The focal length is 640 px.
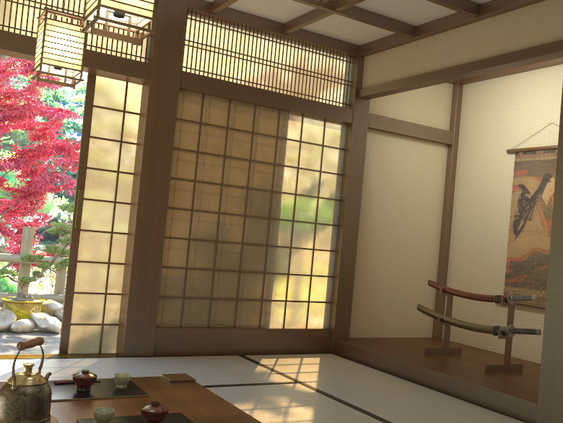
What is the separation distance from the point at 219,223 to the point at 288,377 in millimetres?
1485

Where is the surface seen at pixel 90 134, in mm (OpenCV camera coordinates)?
(-1532, -620, 5156)

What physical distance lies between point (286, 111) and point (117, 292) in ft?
7.28

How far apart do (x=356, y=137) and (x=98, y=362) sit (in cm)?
315

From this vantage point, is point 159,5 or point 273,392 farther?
point 159,5

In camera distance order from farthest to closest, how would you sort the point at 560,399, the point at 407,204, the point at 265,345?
the point at 407,204 > the point at 265,345 > the point at 560,399

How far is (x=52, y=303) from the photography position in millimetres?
7040

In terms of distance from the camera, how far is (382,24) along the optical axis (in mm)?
5377

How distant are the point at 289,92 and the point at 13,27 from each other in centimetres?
239

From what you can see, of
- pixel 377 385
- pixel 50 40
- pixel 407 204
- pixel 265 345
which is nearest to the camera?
pixel 50 40

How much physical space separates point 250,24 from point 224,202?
1.58 meters

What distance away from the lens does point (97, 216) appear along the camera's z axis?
204 inches

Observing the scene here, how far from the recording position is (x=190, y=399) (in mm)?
2733

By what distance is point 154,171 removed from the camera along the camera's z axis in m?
5.22

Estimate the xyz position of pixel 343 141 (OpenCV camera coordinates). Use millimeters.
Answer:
(606, -687, 6281)

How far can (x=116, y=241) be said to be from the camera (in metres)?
5.27

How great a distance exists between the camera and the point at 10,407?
2.13 metres

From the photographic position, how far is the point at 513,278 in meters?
6.12

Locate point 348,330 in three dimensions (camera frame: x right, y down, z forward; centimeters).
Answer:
(66, 115, 623)

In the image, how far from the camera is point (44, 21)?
3.44 m

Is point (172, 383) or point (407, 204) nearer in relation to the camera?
point (172, 383)

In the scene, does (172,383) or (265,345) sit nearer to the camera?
(172,383)

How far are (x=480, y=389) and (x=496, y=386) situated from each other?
0.13 meters
